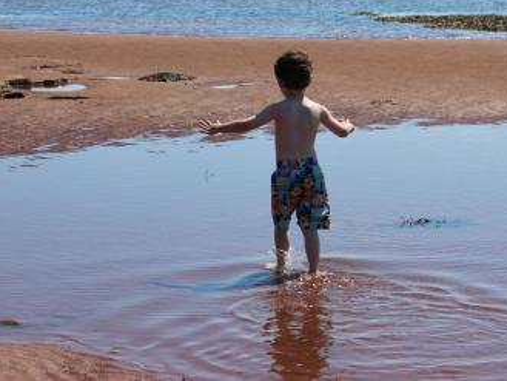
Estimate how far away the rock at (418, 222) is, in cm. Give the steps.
Opposite edges: (400, 223), (433, 221)
Physical size ≈ 21.8 cm
Size in pixels = √((433 − 400)² + (223 − 221)²) = 33 px
Focal length ≈ 1270 px
Distance = focal length × physical size ÷ size in pixels = 1270 × 21.8 ÷ 33 = 839.0 cm
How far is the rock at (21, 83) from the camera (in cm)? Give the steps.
Opposite edges: (5, 83), (33, 83)
Physical size ≈ 34.9 cm
Size in pixels = 33 − 5 = 28 px
Distance = focal length × physical size ÷ size in pixels = 1270 × 34.9 ÷ 28 = 1583.0 cm
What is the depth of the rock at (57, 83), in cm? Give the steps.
Opposite edges: (42, 84), (69, 81)
Physical size ≈ 34.9 cm
Size in pixels = √((69 − 42)² + (84 − 81)²) = 27 px
Distance = focal length × physical size ÷ size in pixels = 1270 × 34.9 ÷ 27 = 1641.6 cm
